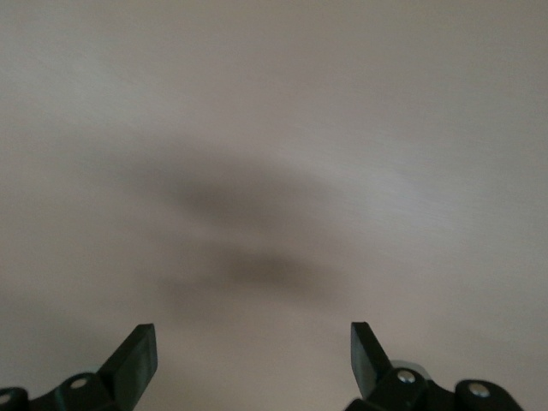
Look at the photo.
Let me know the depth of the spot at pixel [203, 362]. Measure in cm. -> 25.4
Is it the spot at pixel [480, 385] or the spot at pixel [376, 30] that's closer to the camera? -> spot at pixel [480, 385]
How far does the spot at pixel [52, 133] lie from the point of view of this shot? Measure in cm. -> 26.0
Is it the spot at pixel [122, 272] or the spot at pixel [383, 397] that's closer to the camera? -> spot at pixel [383, 397]
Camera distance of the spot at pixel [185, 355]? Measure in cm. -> 25.5
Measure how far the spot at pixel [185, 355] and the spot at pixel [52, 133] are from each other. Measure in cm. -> 20.4
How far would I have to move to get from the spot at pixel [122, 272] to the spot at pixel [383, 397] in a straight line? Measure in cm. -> 22.4
